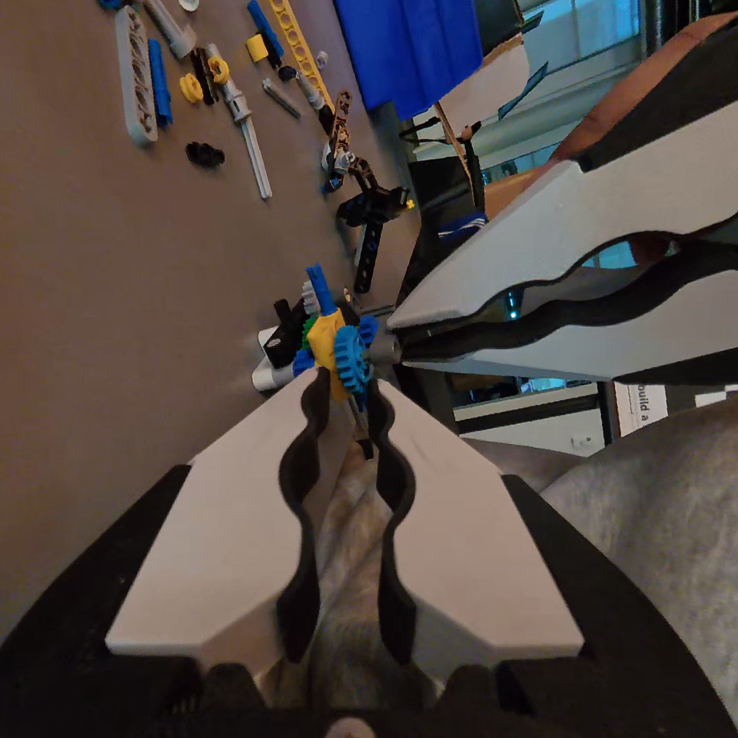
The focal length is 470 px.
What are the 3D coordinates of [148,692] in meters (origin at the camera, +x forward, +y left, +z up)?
(0.053, 0.027, -0.040)

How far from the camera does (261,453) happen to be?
9.7cm

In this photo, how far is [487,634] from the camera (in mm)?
62

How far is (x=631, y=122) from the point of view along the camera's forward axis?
0.115 m

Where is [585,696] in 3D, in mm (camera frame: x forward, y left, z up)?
(55, -27, -41)

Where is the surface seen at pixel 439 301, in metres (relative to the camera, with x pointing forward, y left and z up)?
(0.139, -0.020, 0.018)

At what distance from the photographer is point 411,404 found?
0.388ft

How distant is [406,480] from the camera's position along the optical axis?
0.310 feet

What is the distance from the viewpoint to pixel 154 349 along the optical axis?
12.0cm

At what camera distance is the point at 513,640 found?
0.061 meters

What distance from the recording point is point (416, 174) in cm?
220.6

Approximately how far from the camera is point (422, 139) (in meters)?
4.037
